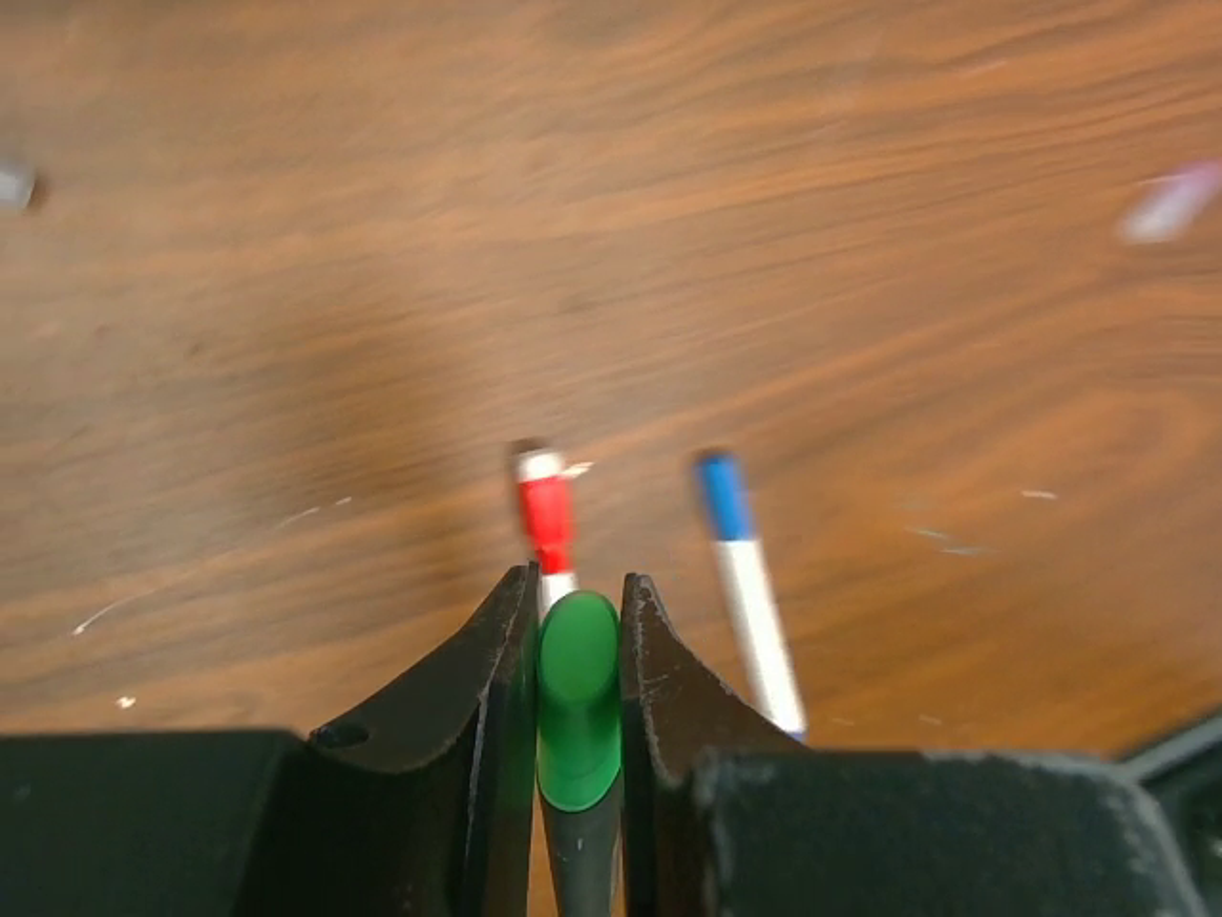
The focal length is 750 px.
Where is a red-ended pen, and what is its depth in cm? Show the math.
Position in the image: (545, 505)
Endpoints: (524, 530), (572, 524)
Size in the image = √((572 - 524)² + (530 - 524)²) = 48 px
Physical size ≈ 1.5 cm
Depth = focal length · physical size / size in the image = 750 · 1.5 / 48 = 23.4 cm
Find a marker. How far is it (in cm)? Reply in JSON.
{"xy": [736, 543], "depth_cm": 26.8}
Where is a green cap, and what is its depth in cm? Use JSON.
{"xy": [579, 640], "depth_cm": 11.6}
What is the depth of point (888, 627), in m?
0.311
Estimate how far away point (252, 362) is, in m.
0.209
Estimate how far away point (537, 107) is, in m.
0.218
